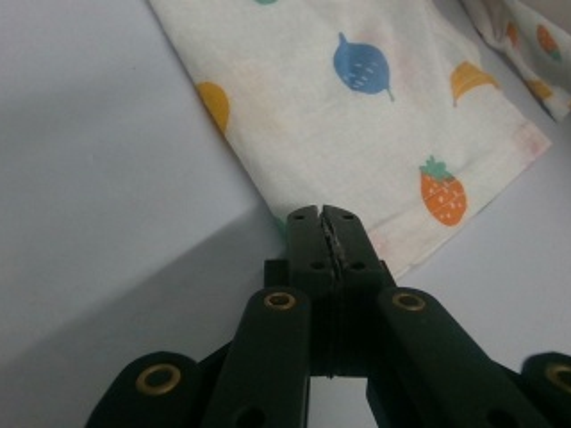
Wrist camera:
Q: Which is closest to the camera between the spot at pixel 543,147 and the cloth at 354,88? Tell me briefly.
A: The cloth at 354,88, I think.
Q: Check if the spot at pixel 345,189 is closer to camera than the spot at pixel 361,61.
A: Yes.
Q: What is the distance between the camera and the spot at pixel 348,275? A rough figure will do. Tell me briefly.
A: Roughly 8 cm.
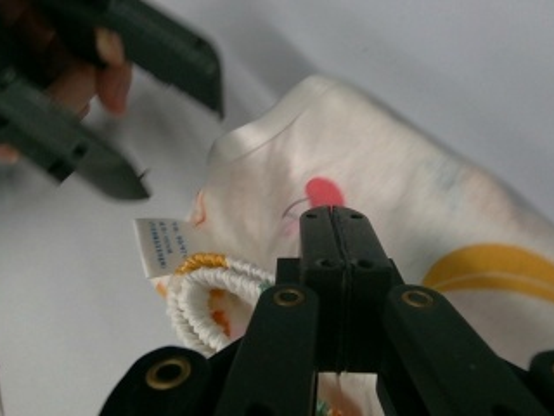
Q: What is the distance between the camera and the ribbed collar at 212,290? A rough figure will do. Tell me briefly.
A: Roughly 13 cm.
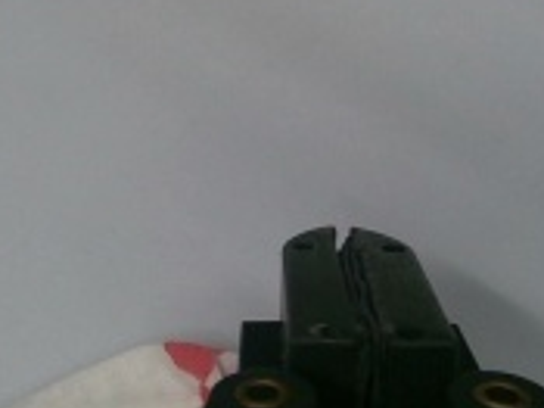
Q: What is the distance between the camera and the spot at pixel 209,291? A rough figure will do. Tell me briefly.
A: Roughly 13 cm.
